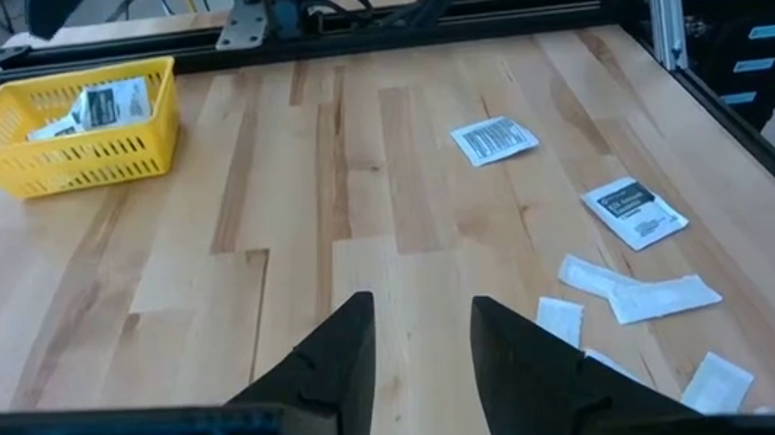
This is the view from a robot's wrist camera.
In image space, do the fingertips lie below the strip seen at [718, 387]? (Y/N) N
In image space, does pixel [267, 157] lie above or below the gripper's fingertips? above
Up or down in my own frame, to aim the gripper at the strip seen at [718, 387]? down
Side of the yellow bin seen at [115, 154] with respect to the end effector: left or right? left
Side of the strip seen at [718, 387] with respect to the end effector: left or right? right
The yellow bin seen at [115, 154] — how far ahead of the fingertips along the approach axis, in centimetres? approx. 26.9 centimetres
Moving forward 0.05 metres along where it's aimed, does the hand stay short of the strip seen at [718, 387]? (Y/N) Y
